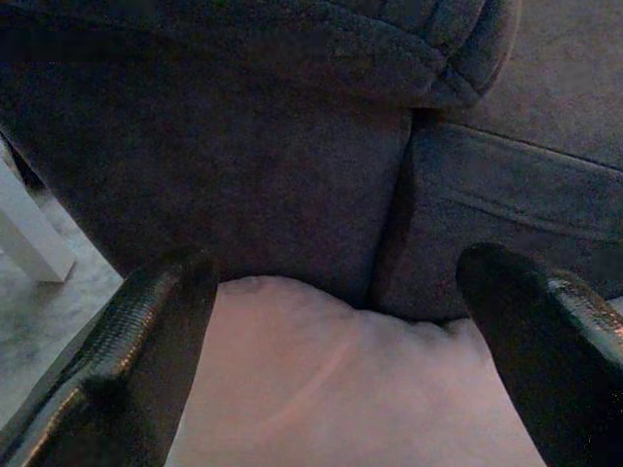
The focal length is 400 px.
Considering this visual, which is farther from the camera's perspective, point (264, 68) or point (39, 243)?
point (39, 243)

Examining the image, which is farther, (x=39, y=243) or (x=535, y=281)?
(x=39, y=243)

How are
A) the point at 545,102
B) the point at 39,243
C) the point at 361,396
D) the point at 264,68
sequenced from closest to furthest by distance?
the point at 264,68, the point at 545,102, the point at 361,396, the point at 39,243

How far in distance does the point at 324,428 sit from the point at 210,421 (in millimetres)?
83

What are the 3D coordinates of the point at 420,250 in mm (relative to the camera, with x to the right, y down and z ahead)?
(70, 11, 261)

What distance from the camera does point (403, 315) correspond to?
0.312 meters

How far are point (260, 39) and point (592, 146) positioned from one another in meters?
0.199

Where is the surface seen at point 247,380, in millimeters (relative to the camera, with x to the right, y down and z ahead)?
(-47, 103, 273)

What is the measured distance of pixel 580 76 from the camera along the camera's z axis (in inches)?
8.98

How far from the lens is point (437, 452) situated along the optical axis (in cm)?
25.7

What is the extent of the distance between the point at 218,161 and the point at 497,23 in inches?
5.67

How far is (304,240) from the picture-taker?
0.897 ft

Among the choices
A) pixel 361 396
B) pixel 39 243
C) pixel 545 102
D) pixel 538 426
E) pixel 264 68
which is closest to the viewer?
pixel 538 426

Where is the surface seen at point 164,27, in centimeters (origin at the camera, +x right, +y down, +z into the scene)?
(-5.2, -7.1, 13.3)

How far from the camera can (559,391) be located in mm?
65

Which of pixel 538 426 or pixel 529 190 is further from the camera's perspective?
pixel 529 190

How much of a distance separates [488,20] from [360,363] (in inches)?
8.57

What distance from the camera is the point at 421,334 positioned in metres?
0.294

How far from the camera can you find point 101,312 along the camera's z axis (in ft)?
0.227

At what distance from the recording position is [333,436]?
26.3cm

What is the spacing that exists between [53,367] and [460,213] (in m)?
0.223

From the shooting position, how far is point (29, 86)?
17.3 centimetres

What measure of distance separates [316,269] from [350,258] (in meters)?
0.029
